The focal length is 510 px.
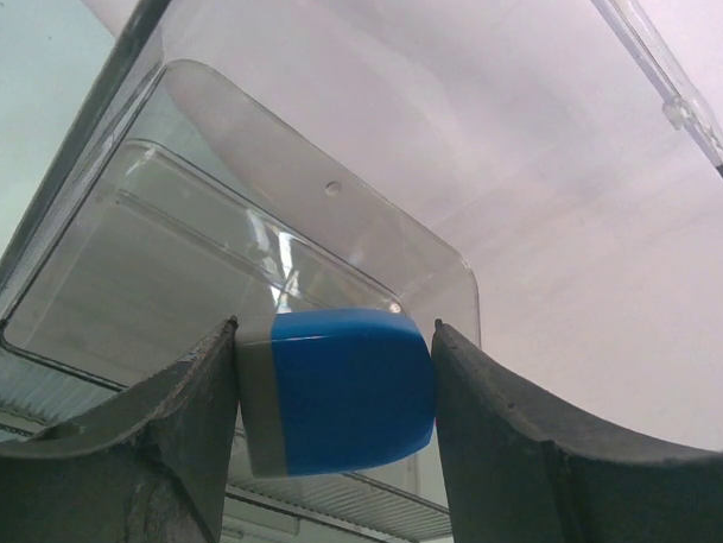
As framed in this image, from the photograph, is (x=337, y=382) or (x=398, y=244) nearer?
(x=337, y=382)

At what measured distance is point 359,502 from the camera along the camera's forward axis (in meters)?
0.240

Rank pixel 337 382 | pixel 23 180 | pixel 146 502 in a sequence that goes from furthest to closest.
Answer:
pixel 23 180
pixel 337 382
pixel 146 502

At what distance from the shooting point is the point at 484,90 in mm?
387

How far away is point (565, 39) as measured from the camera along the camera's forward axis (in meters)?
0.350

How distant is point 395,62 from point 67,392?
1.093ft

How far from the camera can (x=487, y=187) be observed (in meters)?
0.428

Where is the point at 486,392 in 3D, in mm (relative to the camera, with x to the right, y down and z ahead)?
(23, 22, 94)

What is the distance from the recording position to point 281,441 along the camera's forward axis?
0.132 meters

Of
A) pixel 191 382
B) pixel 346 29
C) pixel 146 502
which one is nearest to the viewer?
pixel 146 502

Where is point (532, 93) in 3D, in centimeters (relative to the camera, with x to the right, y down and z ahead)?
(12.4, -13.0, 37.6)

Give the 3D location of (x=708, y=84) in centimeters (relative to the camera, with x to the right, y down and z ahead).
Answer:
(22.3, -12.0, 33.6)

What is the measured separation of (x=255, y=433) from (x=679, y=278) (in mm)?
388

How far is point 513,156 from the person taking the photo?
0.407 meters

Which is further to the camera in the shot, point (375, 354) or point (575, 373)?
point (575, 373)

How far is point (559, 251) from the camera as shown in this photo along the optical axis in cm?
43.2

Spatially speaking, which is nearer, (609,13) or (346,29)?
(609,13)

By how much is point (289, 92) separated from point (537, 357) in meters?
0.329

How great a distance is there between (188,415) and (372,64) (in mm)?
373

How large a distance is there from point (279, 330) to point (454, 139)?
32.6cm

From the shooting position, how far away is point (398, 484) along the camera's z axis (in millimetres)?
236

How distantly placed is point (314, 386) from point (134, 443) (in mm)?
66

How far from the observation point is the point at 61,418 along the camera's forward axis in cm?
18.4
